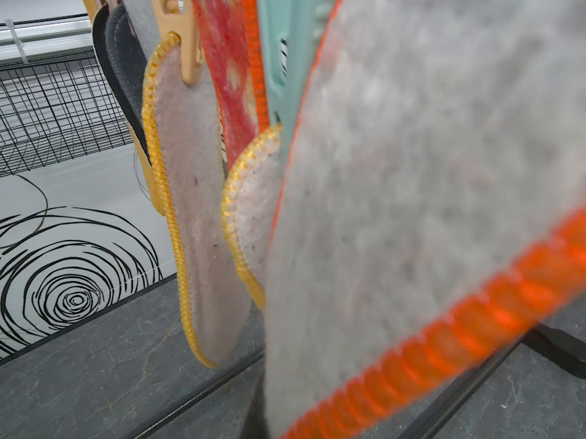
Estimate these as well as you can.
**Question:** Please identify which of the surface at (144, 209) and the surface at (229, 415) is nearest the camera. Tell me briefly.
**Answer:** Should be the surface at (229, 415).

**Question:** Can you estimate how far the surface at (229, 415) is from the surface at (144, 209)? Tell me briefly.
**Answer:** Roughly 0.36 m in a straight line.

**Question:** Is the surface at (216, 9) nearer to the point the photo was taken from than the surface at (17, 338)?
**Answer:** Yes

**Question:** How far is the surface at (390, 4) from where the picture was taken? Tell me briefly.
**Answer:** That's 0.05 m.

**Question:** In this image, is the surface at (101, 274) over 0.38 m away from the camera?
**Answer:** Yes

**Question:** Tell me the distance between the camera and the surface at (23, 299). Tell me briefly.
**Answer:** I'd say 0.50 m.

